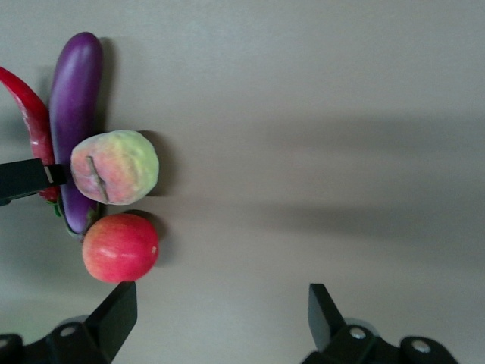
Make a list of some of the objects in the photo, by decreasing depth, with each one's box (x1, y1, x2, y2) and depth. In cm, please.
- red chili pepper: [0, 67, 60, 204], 30.3 cm
- red apple: [82, 213, 159, 284], 29.9 cm
- purple eggplant: [49, 32, 103, 237], 27.2 cm
- green and pink peach: [71, 130, 159, 205], 26.0 cm

